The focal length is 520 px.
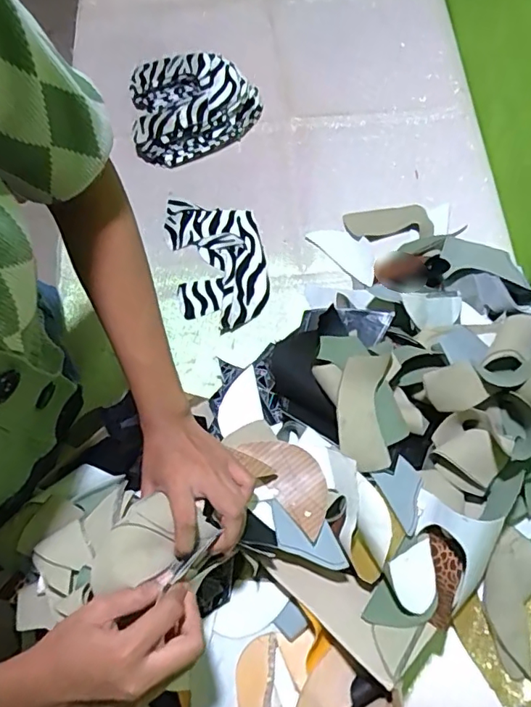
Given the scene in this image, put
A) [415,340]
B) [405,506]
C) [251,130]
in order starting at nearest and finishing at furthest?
[405,506] → [415,340] → [251,130]

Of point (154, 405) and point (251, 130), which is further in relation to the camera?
point (251, 130)

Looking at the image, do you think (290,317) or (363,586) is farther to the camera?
(290,317)

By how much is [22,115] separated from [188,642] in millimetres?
360

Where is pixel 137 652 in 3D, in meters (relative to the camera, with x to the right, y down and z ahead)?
(-0.085, 0.198, 0.348)

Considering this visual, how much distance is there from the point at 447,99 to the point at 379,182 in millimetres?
174

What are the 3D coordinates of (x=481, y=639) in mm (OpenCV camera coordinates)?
(214, 283, 520)

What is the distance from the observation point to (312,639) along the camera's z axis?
18.50 inches

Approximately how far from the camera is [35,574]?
1.401 feet

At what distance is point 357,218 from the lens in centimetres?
70.9

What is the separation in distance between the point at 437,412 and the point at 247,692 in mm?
333

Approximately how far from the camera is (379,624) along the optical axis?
0.451 m

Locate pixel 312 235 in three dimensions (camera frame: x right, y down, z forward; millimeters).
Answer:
(64, -161, 713)

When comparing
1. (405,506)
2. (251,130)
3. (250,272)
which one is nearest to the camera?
(405,506)

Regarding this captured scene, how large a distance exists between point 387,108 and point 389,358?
46.0cm

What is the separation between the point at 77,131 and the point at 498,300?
0.495m

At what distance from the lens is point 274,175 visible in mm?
754

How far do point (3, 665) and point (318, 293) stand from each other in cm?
50.0

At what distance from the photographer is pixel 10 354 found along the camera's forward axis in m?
0.315

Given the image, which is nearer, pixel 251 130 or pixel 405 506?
pixel 405 506

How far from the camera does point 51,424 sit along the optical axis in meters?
0.428

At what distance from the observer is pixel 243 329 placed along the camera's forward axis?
66.2cm

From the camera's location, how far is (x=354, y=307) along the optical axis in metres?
0.627
